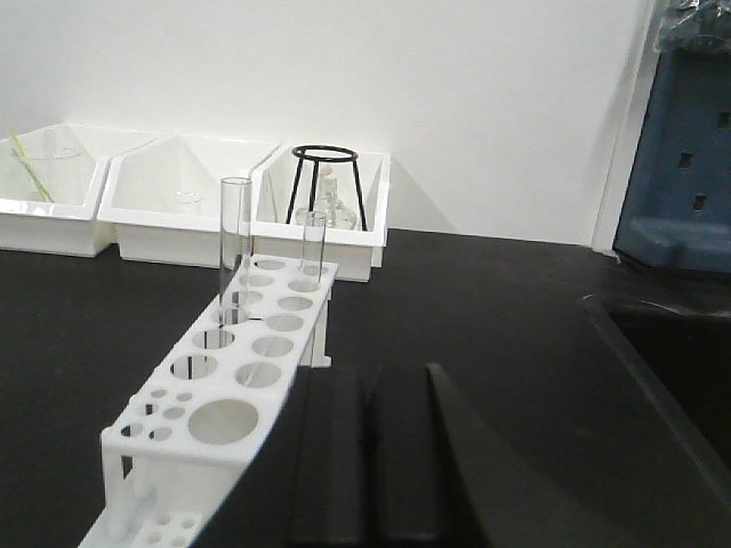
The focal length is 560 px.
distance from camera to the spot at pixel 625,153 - 78.4 cm
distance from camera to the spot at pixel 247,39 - 76.2 cm
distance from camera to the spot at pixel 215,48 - 76.8 cm
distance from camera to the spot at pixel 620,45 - 74.6 cm
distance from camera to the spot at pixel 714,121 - 74.8 cm
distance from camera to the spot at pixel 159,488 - 27.1 cm
